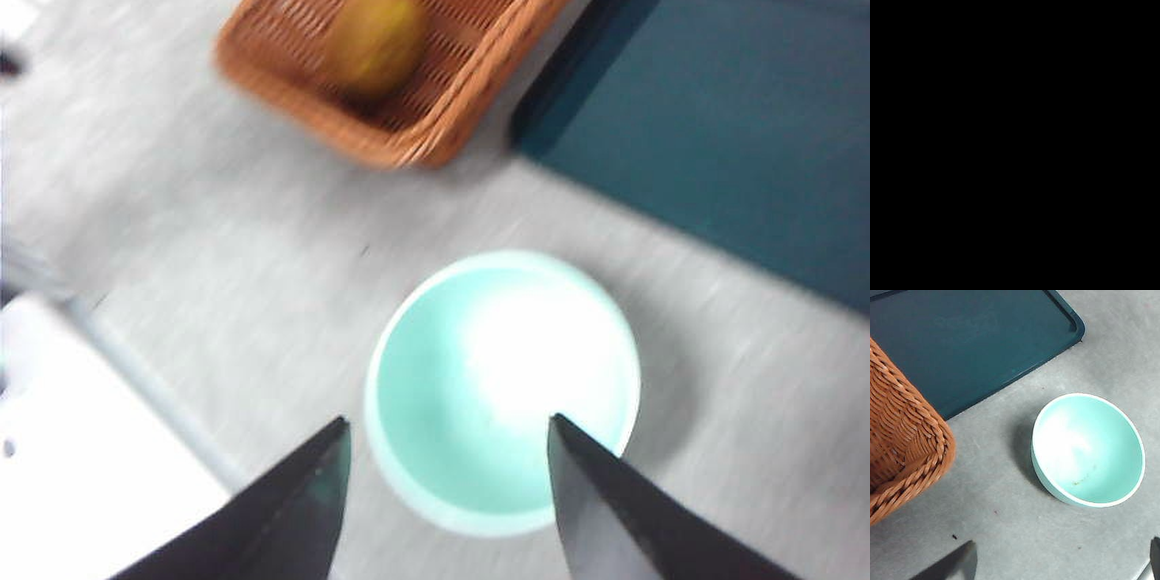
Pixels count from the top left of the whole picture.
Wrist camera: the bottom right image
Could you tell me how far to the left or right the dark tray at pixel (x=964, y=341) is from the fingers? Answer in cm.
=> left: 11.4
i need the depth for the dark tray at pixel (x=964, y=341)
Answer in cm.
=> 37.7
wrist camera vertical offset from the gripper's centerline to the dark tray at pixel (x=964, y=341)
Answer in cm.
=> up: 7.1
